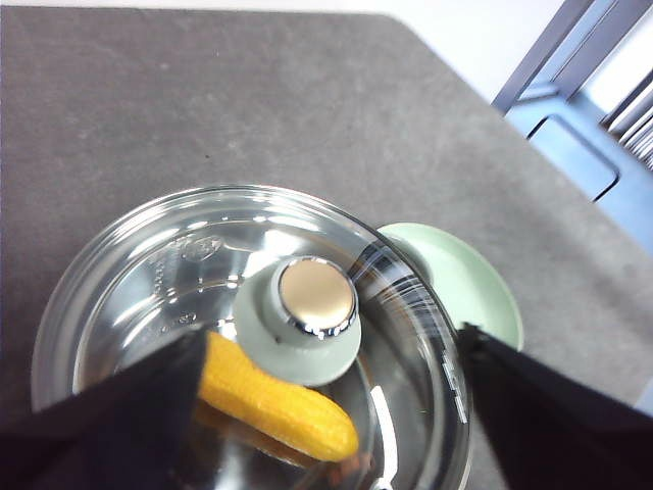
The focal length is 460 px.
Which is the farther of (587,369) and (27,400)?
(587,369)

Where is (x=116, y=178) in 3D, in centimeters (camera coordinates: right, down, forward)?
(-20.9, -6.5, 44.7)

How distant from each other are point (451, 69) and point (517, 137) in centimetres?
18.4

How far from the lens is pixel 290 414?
282 millimetres

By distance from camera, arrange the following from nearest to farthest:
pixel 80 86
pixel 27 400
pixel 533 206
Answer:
1. pixel 27 400
2. pixel 80 86
3. pixel 533 206

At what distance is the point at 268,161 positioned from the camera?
0.539 meters

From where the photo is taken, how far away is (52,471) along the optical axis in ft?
0.226

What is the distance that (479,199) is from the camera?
65.3 cm

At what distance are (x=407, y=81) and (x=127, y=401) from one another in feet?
2.544

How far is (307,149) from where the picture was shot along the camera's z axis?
1.901 feet

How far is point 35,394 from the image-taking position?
0.683ft

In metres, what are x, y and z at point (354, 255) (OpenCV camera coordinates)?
(0.015, 0.007, 0.331)

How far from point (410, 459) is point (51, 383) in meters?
0.203

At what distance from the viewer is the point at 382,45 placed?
0.828 m

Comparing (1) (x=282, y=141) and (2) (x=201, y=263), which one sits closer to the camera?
(2) (x=201, y=263)

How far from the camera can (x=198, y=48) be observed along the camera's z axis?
62.0 cm

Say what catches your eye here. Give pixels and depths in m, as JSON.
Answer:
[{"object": "lid", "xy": [256, 328], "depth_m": 0.218}, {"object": "corn", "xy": [270, 398], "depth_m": 0.283}]

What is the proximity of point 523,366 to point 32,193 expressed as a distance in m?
0.437
